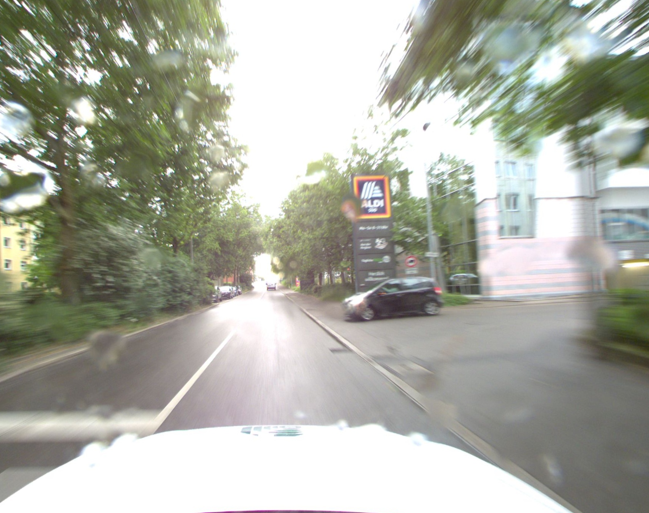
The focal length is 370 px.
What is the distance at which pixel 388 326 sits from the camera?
40.7ft

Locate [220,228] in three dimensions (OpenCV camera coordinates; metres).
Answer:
(-17.43, -4.41, 59.33)

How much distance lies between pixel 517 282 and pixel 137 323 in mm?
19610

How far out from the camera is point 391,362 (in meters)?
7.10

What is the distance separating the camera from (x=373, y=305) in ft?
47.5

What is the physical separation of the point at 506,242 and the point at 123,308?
19.7 m

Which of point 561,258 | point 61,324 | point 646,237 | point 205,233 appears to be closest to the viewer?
point 61,324

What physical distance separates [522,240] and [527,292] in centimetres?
283

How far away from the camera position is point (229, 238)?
5871 centimetres

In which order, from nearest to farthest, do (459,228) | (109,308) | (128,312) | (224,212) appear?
(109,308), (128,312), (459,228), (224,212)

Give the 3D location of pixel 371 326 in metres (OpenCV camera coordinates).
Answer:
(1.42, 2.28, 12.33)

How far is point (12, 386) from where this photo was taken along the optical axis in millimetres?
5071

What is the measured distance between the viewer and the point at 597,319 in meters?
6.59

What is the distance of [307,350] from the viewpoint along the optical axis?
8.46 meters

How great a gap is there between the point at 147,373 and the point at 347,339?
18.3 ft

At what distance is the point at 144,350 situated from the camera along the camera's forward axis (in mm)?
8364

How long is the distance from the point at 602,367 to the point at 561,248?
1947 centimetres

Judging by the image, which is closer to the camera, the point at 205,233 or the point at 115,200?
the point at 115,200

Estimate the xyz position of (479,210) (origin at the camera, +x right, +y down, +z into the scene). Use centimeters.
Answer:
(830, -241, 2253)

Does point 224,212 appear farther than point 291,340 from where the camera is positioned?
Yes

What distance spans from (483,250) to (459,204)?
166 inches

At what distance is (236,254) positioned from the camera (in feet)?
210

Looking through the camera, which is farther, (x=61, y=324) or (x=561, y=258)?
(x=561, y=258)
